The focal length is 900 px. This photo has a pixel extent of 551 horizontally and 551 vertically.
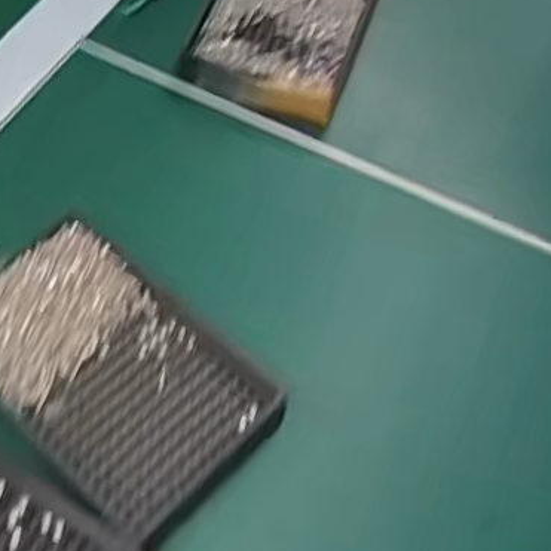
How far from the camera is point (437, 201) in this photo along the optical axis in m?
0.471

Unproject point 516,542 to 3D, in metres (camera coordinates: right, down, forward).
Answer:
(0.128, 0.143, 0.501)

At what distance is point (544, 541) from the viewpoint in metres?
0.498

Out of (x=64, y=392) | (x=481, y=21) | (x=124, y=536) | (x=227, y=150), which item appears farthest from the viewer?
(x=481, y=21)

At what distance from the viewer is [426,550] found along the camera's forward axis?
1.678 ft

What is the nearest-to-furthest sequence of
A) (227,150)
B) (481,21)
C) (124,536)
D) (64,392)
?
(124,536) → (64,392) → (227,150) → (481,21)

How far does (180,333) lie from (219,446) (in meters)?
0.055

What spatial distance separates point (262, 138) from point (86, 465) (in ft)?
0.680

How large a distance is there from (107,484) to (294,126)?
0.222m

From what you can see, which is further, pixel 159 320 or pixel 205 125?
pixel 205 125

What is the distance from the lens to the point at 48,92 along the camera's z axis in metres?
0.507

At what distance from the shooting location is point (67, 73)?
50.7 centimetres

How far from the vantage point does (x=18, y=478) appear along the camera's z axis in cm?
35.4

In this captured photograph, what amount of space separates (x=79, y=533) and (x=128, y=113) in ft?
0.812

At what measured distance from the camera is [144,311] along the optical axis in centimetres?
40.7

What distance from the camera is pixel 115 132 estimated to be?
50.3 cm

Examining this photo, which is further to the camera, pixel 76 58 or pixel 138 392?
pixel 76 58

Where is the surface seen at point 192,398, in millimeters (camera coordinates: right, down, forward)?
(-36, 52, 383)

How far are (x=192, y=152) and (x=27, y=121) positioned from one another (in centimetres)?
10.0

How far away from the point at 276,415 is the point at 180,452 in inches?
1.72

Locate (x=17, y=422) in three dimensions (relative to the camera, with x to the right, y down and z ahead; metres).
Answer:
(-0.107, 0.061, 0.365)

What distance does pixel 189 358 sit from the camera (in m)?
0.394
